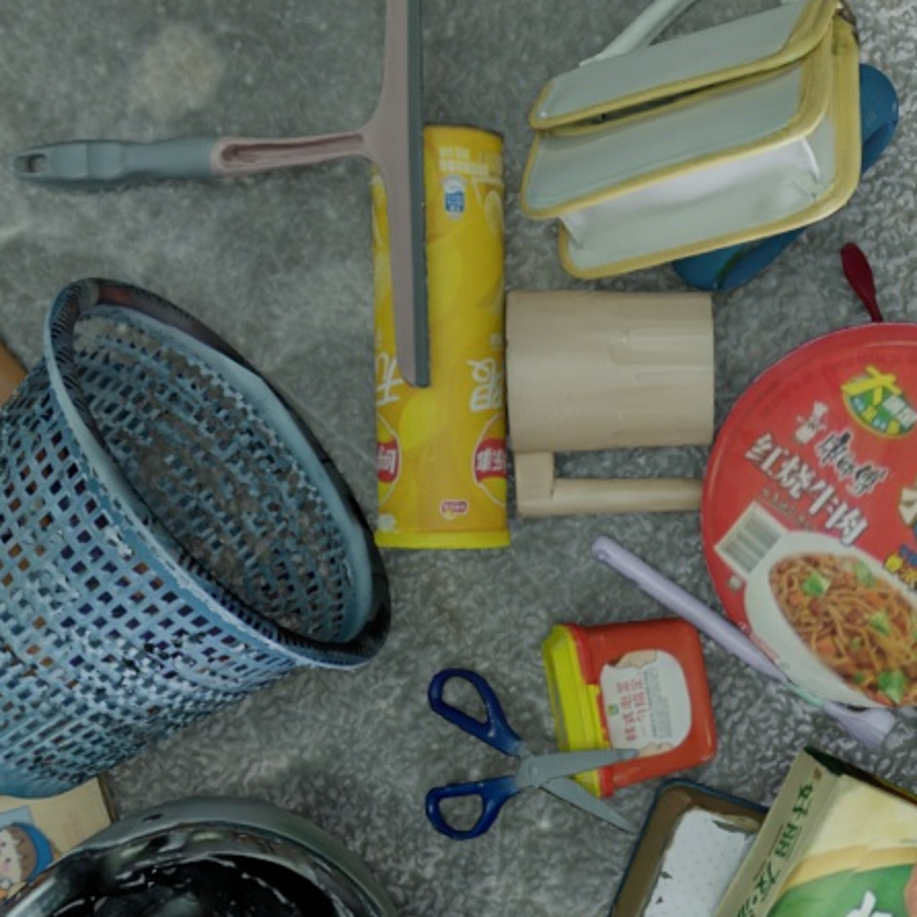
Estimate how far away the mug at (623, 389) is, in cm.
98.0
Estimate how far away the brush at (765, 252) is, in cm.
95.9
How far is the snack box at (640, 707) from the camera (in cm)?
99.5
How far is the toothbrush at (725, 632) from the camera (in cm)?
101.8
